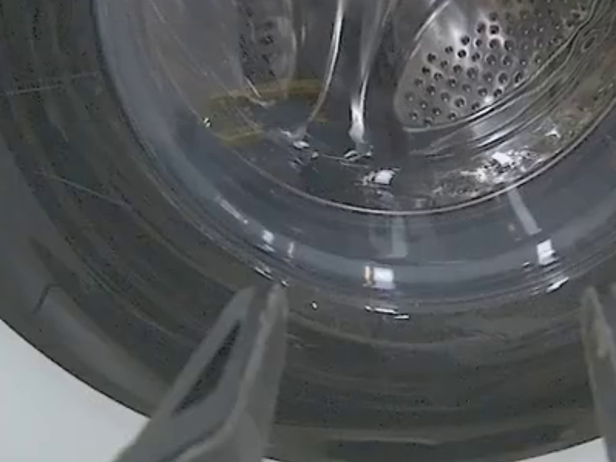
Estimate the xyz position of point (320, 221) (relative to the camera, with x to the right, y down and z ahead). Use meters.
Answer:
(0.007, -0.005, 0.432)

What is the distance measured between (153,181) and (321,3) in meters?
0.123

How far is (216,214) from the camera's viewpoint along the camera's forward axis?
0.416 metres

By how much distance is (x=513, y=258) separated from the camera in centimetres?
41.8

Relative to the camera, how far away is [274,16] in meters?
0.391

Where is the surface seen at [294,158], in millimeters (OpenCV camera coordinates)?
(-7, -39, 424)

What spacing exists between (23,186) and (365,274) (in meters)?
0.177

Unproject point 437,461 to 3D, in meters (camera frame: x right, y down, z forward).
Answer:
(0.074, 0.135, 0.428)

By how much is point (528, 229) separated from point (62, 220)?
0.242 metres

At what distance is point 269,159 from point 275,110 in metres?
0.027

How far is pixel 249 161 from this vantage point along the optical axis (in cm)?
41.7

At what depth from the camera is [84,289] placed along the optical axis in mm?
387

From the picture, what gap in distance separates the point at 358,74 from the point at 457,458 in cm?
22.5

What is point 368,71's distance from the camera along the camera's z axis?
0.411 metres

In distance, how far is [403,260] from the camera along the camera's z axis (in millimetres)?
435

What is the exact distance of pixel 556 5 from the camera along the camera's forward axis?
390 millimetres

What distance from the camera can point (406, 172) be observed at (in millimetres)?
433

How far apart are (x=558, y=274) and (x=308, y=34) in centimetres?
18.7
